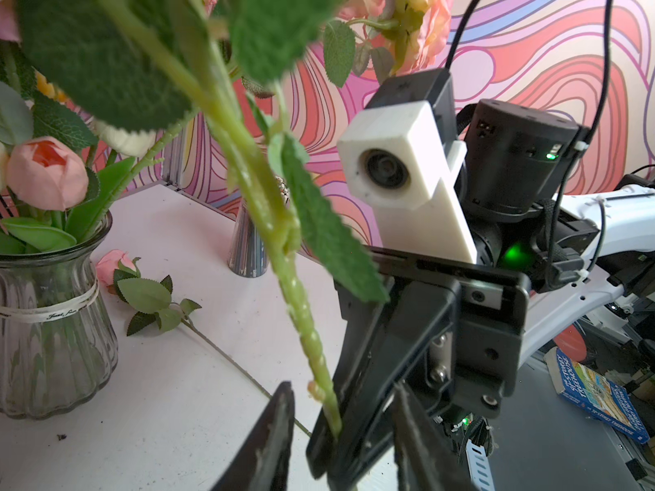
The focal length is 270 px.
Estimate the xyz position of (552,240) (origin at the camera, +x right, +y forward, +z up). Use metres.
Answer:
(0.170, 0.199, 0.004)

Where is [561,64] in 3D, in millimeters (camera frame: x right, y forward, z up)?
(427, 473, 309)

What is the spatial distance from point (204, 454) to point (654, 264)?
22.70 inches

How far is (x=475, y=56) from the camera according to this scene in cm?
49.9

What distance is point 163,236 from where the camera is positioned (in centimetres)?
57.7

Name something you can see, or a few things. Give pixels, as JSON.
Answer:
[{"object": "pink flower stem", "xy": [307, 340]}, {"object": "clear ribbed glass vase", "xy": [47, 340]}]

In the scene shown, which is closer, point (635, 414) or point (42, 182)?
point (42, 182)

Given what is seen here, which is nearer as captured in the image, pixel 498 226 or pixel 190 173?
pixel 498 226

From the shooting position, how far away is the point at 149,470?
306 millimetres

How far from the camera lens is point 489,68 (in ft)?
1.646

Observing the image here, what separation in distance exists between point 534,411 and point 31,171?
832 millimetres

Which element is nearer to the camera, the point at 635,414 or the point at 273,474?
the point at 273,474

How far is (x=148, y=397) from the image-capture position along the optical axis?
356 millimetres

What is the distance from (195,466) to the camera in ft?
1.052

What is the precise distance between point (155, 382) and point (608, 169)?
2.860 ft

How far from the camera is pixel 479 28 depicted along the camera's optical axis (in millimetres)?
480

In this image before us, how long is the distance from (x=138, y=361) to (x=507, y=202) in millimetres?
458

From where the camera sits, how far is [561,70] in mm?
478
